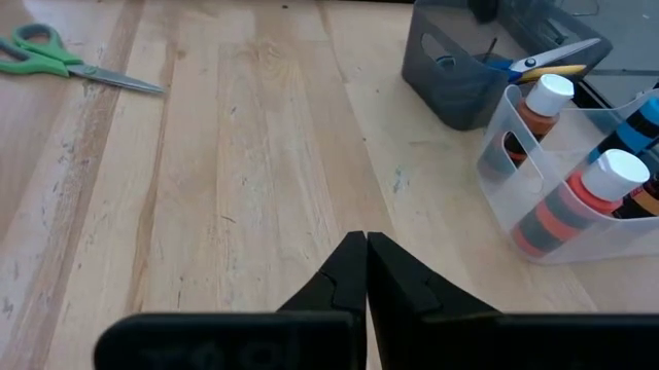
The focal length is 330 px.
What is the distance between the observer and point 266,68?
37.5 cm

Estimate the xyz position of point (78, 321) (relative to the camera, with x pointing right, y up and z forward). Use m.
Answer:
(-0.155, -0.082, 0.202)

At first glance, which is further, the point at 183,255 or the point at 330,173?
the point at 330,173

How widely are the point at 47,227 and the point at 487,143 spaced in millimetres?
354

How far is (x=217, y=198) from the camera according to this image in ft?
0.877

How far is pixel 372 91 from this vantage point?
0.377 metres

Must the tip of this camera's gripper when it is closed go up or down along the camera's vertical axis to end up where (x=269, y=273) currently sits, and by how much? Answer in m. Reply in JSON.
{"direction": "down", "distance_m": 0.043}

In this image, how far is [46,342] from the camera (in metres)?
0.193

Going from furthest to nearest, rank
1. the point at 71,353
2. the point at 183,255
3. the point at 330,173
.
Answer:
the point at 330,173
the point at 183,255
the point at 71,353

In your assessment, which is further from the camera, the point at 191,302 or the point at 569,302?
the point at 569,302

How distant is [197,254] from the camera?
0.780 ft

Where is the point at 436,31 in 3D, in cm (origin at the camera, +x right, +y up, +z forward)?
(10.2, 15.4, 32.9)

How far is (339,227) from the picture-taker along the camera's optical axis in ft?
0.878

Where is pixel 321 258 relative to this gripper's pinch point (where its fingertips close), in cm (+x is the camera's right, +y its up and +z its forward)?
(-1.9, -3.5, 14.1)

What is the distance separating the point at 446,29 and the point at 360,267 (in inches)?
14.30

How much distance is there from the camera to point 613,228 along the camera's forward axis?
0.228 m

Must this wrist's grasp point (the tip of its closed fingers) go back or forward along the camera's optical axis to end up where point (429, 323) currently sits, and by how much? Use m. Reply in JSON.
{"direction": "back", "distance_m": 0.054}

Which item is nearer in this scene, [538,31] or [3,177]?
[3,177]

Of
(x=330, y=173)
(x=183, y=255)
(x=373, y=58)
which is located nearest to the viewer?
(x=183, y=255)

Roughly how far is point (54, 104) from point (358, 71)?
0.307 meters

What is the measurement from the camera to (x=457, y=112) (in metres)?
0.348

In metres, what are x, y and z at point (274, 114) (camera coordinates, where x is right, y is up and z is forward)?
(-0.058, 0.072, 0.333)

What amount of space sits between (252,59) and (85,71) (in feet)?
0.542

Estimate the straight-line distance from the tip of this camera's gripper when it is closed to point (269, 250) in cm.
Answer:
15.2

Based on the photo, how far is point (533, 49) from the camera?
438 mm

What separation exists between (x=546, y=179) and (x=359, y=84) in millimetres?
219

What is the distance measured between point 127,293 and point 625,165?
32.4 cm
